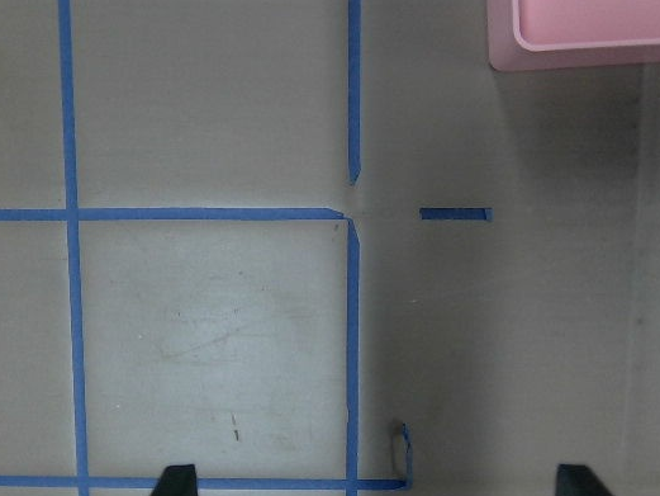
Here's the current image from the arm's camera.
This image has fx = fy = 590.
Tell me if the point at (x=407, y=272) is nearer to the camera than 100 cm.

Yes.

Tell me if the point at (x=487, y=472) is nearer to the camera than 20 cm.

No.

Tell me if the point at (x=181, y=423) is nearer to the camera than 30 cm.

No.

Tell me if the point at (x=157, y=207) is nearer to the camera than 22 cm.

No.

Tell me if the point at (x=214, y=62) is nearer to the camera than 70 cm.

Yes.

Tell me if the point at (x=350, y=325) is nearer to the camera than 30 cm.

No.

